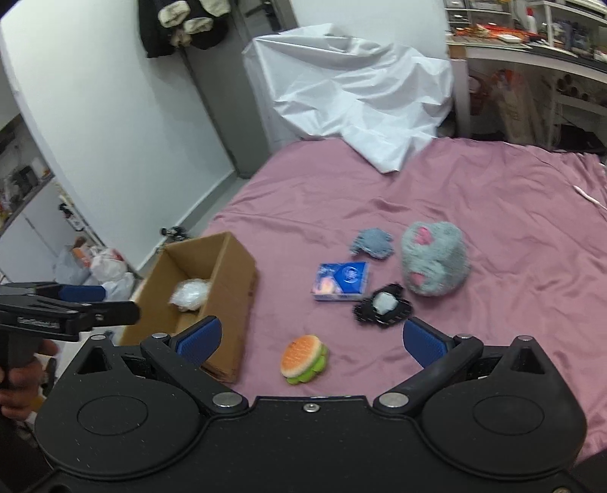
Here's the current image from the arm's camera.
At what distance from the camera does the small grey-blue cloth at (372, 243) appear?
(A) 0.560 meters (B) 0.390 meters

(B) 0.390 meters

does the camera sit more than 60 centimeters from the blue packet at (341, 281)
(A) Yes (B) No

(B) No

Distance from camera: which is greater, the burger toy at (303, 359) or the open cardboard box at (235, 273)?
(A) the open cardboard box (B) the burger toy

(A) the open cardboard box

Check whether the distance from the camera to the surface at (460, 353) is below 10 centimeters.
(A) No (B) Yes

(B) Yes

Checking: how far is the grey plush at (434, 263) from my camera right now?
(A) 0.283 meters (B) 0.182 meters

(A) 0.283 meters

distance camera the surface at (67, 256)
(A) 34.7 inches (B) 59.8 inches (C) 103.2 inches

(B) 59.8 inches

